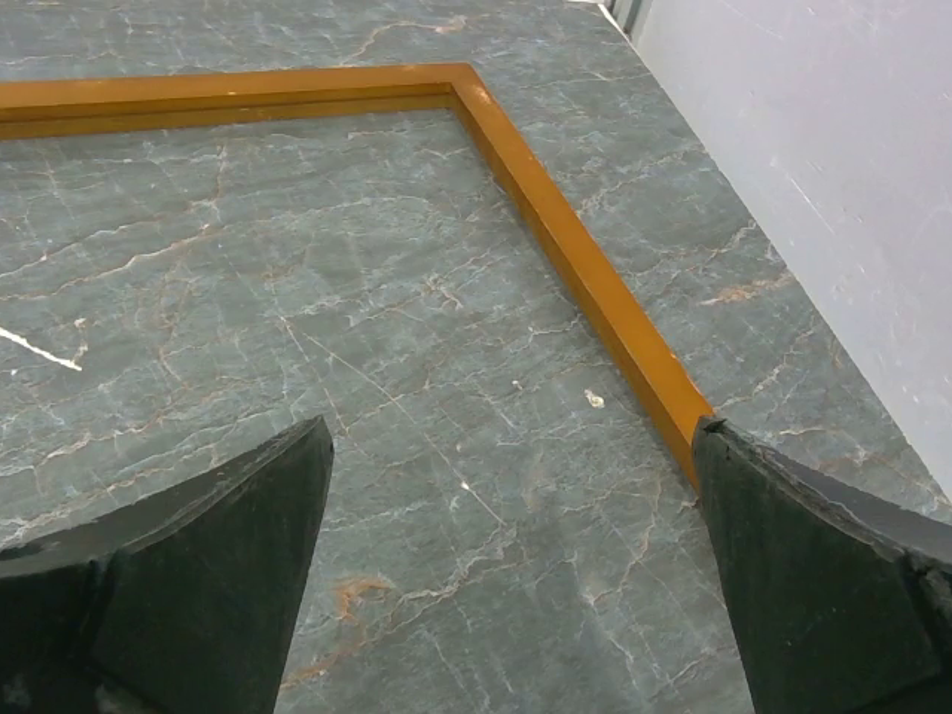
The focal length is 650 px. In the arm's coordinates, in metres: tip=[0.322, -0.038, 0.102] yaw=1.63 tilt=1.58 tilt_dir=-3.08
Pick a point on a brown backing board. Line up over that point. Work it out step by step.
Brown backing board: pixel (63, 107)
Spot straight below the gripper: (456, 578)
Gap right in the picture ~ -0.201 m
Gap up in the picture ~ 0.197 m
Picture right, in the arm's axes = (cos(yaw), sin(yaw)) = (cos(1.63), sin(1.63)) = (-0.059, 0.998)
Picture up, in the arm's axes = (-sin(yaw), cos(yaw)) = (-0.998, -0.059)
Move = gap right * picture right + gap up * picture up = -0.201 * (-0.059, 0.998) + 0.197 * (-0.998, -0.059) = (-0.185, -0.212) m
Target = tip + move = (0.322, -0.038) + (-0.185, -0.212) = (0.137, -0.250) m
Length of the move = sqrt((-0.185)**2 + (-0.212)**2) = 0.281 m
Lined up to begin with (within 0.02 m)? 0.281 >= 0.02, so no
